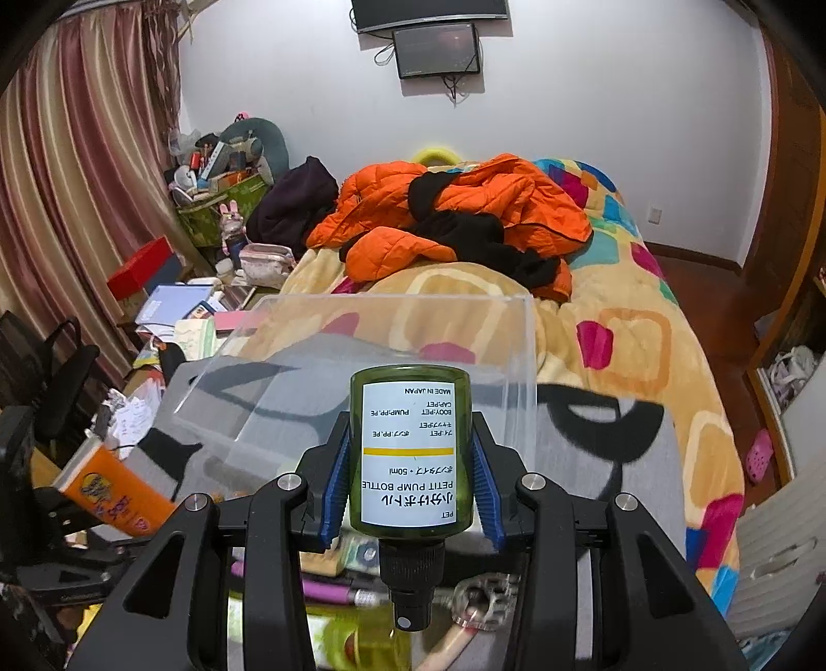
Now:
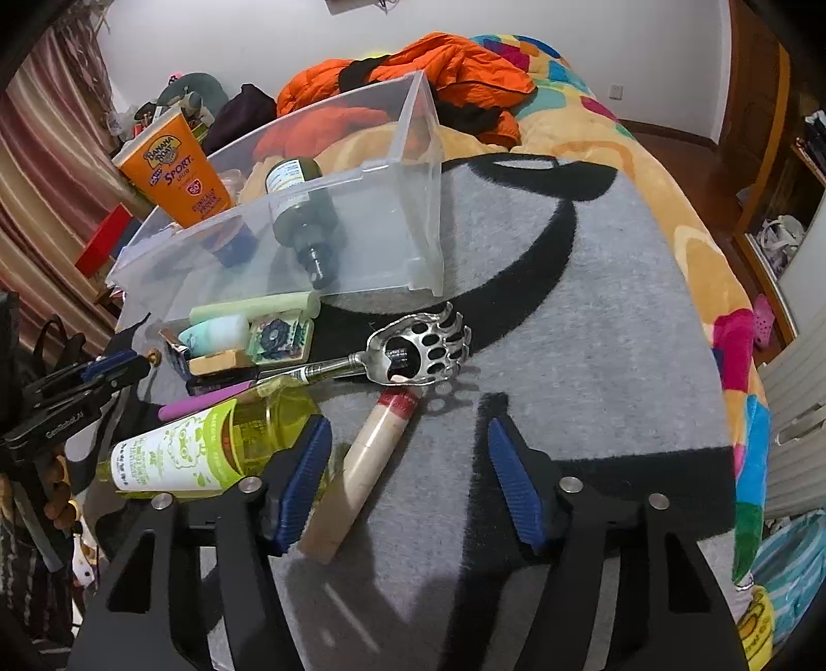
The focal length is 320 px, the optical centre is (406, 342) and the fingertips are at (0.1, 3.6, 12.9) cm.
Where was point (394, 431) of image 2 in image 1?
[462, 643]
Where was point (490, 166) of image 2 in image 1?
[565, 414]
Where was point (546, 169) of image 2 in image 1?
[610, 422]
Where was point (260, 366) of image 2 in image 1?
[352, 571]
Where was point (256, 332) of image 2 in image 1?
[351, 543]
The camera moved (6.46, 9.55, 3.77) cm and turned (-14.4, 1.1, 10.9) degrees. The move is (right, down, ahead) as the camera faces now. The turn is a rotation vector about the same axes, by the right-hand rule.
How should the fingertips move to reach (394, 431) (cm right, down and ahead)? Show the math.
Match in image 1: (462, 643)
Lens distortion: too large to triangulate
Depth ≈ 12.2 cm
Right of the camera = (x - centre x) × depth / focal length = (394 - 406) × 12.2 / 320 = -0.5 cm
Down from the camera = (y - centre y) × depth / focal length = (431 - 342) × 12.2 / 320 = 3.4 cm
Offset = (right, down, depth) - fingertips = (-0.5, 3.4, 12.2) - (0.1, 3.6, 12.9) = (-0.6, -0.2, -0.7) cm
If I closed now, would that point be between the fingertips? yes
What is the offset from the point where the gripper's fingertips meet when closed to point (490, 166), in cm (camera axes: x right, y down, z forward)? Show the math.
Match in image 1: (565, 414)
Lens distortion: too large to triangulate
Depth ≈ 19.1 cm
Right of the camera ≈ 5.7 cm
Down from the camera ≈ -12.1 cm
Offset = (right, down, depth) - fingertips = (5.7, -12.1, 19.1) - (0.1, 3.6, 12.9) = (5.6, -15.7, 6.2) cm
If I closed now, would that point be between the fingertips? no
